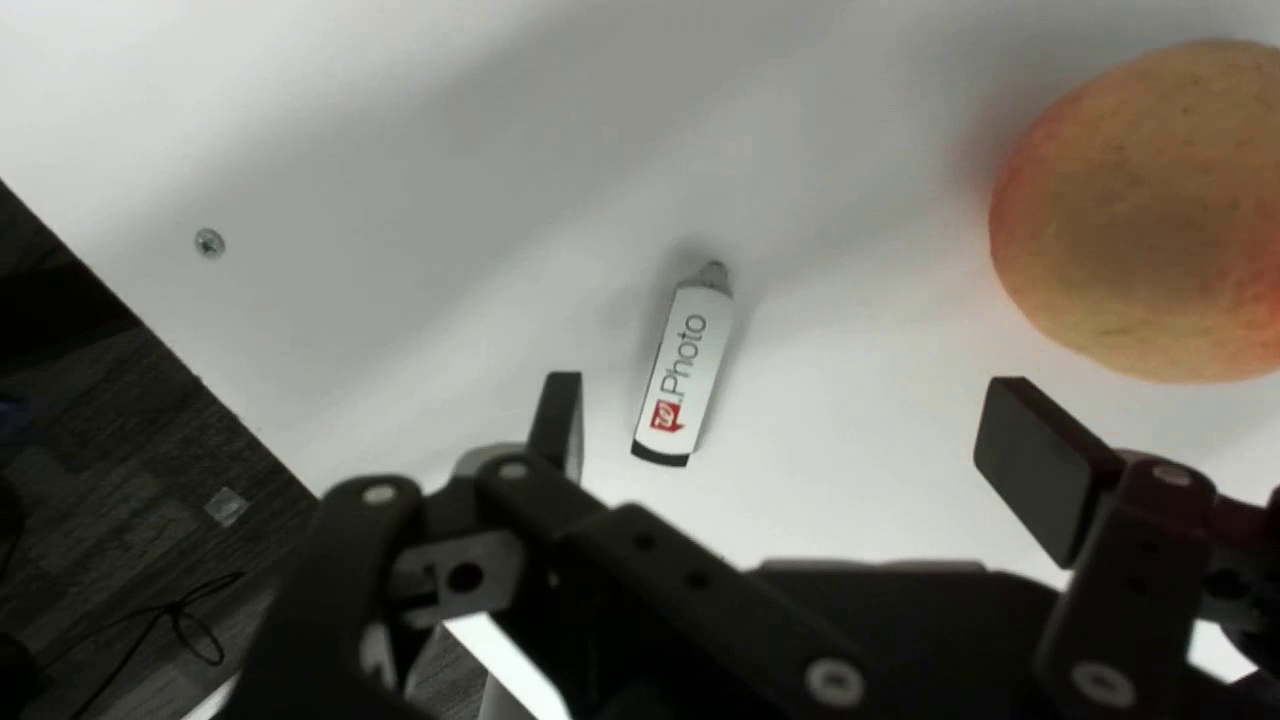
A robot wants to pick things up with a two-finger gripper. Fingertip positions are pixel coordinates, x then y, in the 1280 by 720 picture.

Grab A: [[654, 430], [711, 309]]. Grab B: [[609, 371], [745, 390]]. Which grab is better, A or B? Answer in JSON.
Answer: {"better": "B", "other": "too_narrow"}

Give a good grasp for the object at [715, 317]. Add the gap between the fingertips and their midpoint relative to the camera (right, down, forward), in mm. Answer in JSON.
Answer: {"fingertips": [[614, 354], [749, 388]], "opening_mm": 40, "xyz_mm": [11, 2, 211]}

